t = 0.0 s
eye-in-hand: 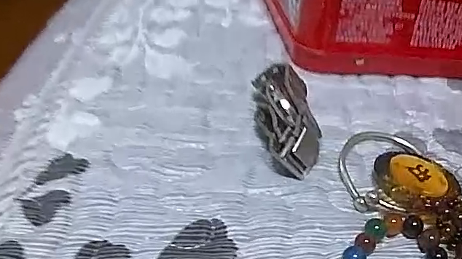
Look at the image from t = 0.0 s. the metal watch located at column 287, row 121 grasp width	0.022 m.
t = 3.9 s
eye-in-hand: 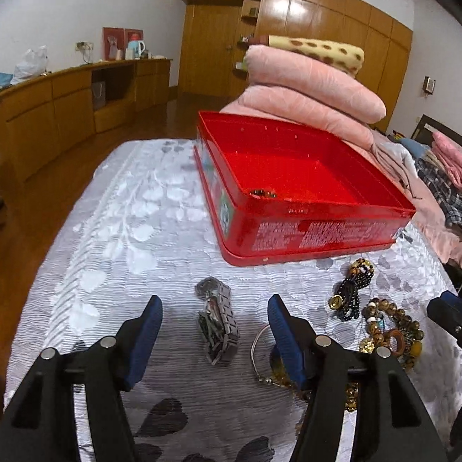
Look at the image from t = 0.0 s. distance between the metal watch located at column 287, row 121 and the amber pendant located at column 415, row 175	0.054 m.
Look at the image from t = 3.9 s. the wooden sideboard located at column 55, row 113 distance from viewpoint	0.935 m.
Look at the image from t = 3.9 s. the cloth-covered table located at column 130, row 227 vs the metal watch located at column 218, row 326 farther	The cloth-covered table.
